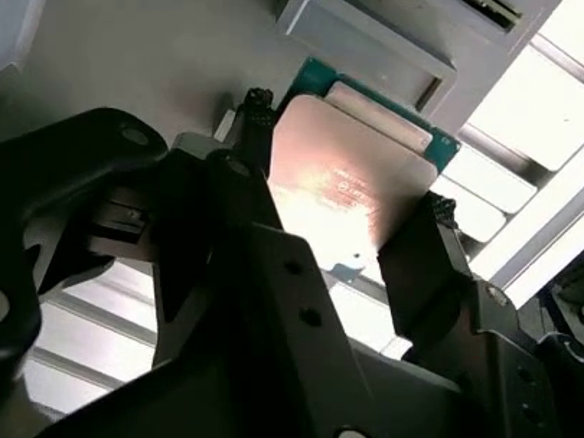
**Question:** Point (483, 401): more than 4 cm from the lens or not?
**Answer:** Yes

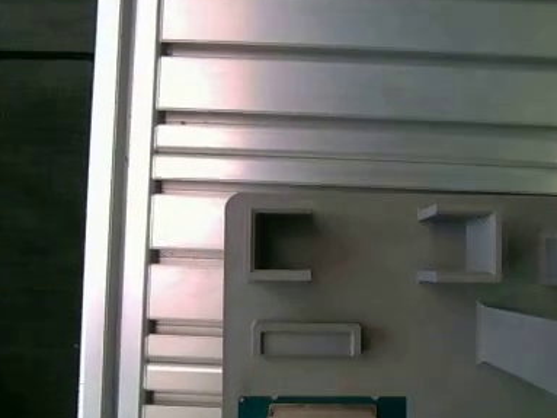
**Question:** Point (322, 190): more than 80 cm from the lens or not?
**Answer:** No

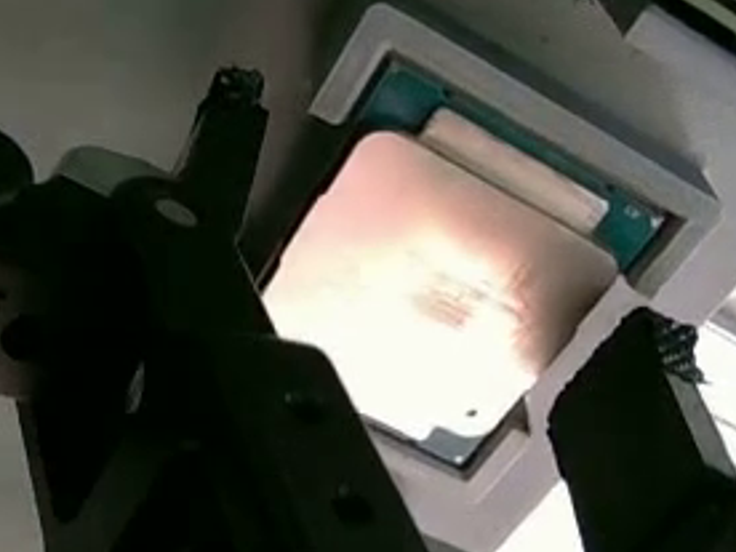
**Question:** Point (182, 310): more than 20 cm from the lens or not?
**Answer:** No

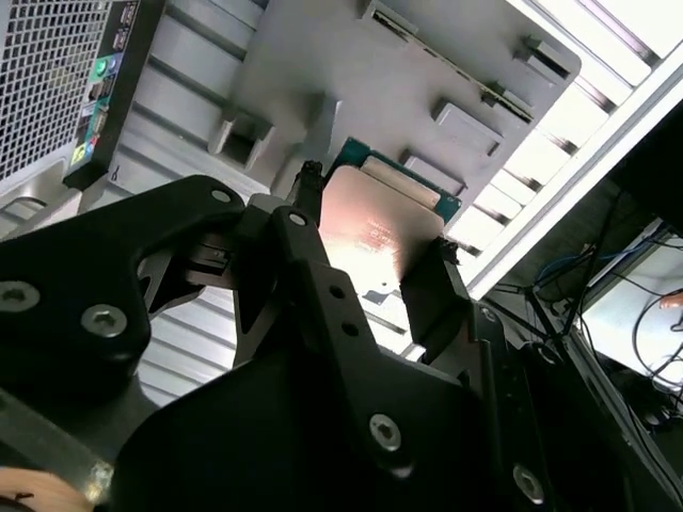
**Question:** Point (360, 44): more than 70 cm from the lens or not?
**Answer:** No

